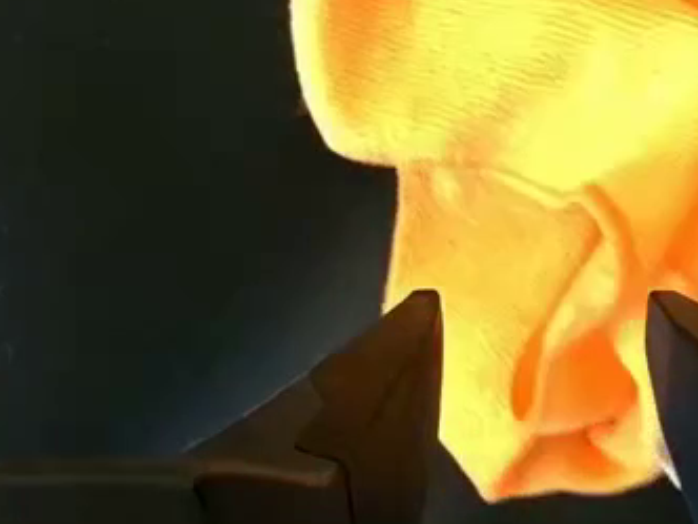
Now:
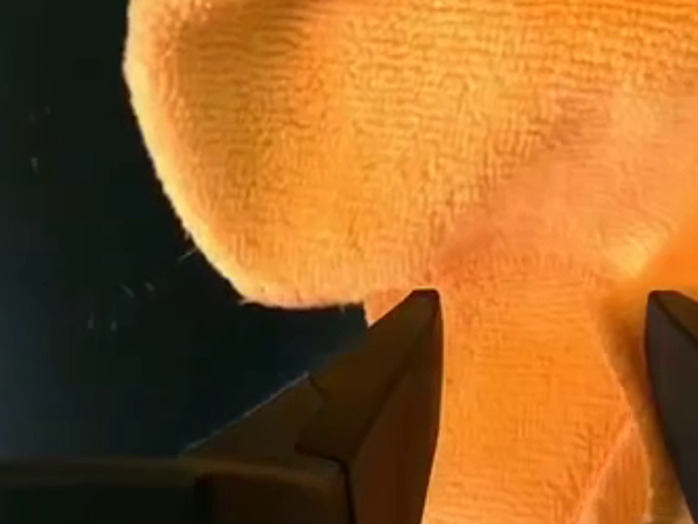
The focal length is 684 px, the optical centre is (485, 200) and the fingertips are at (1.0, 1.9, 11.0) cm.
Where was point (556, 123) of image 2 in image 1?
[548, 58]
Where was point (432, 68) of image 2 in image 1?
[483, 17]
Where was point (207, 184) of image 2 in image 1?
[326, 66]
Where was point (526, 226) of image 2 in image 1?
[519, 124]
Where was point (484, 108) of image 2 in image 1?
[510, 47]
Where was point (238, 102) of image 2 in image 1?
[358, 19]
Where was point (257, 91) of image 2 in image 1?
[370, 15]
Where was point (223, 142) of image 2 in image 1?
[342, 42]
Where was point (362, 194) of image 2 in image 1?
[422, 89]
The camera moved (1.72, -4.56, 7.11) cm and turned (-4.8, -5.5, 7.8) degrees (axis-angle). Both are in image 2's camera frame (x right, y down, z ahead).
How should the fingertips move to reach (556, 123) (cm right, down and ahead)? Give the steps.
Same point in image 1: (548, 58)
Lens distortion: small
Corrected for the turn = (548, 58) rotated by (4.8, 5.5, -7.8) degrees = (592, -17)
Disparity in y = -17 - 123 = -140 px
Pixels from centre = -17 - 200 = -217 px
Depth = (focal length · move down - pixels from centre · move ahead) / disparity = (684 · (-4.56) - (-217) · 7.11) / (-140) = (-3119.04 - (-1542.87)) / (-140) = -1576.17 / (-140) = 11.3 cm
Right of the camera = (x - centre x) · depth / focal length = (556 - 485) · 11.3 / 684 = 1.2 cm
Down from the camera = (y - centre y) · depth / focal length = (123 - 200) · 11.3 / 684 = -1.3 cm
From the fingertips = (right, down, depth) - fingertips = (1.2, -1.3, 11.3) - (1.0, 1.9, 11.0) = (0.2, -3.2, 0.3) cm
Would the fingertips close on that exact spot? no
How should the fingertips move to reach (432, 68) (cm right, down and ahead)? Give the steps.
Same point in image 1: (483, 17)
Lens distortion: small
Corrected for the turn = (483, 17) rotated by (4.8, 5.5, -7.8) degrees = (520, -49)
Disparity in y = -49 - 68 = -117 px
Pixels from centre = -49 - 200 = -249 px
Depth = (focal length · move down - pixels from centre · move ahead) / disparity = (684 · (-4.56) - (-249) · 7.11) / (-117) = (-3119.04 - (-1770.39)) / (-117) = -1348.65 / (-117) = 11.5 cm
Right of the camera = (x - centre x) · depth / focal length = (432 - 485) · 11.5 / 684 = -0.9 cm
Down from the camera = (y - centre y) · depth / focal length = (68 - 200) · 11.5 / 684 = -2.2 cm
From the fingertips = (right, down, depth) - fingertips = (-0.9, -2.2, 11.5) - (1.0, 1.9, 11.0) = (-1.9, -4.1, 0.5) cm
Would the fingertips close on that exact spot? no
